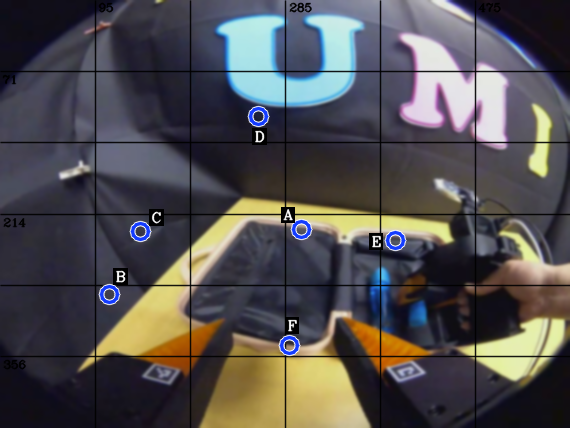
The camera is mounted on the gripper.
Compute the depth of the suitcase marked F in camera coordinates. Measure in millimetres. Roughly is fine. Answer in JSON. {"result_mm": 248}
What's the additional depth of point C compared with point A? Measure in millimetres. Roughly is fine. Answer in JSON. {"result_mm": 123}
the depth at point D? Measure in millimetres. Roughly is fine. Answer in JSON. {"result_mm": 475}
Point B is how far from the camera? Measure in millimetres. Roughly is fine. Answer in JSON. {"result_mm": 472}
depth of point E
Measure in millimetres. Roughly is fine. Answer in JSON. {"result_mm": 442}
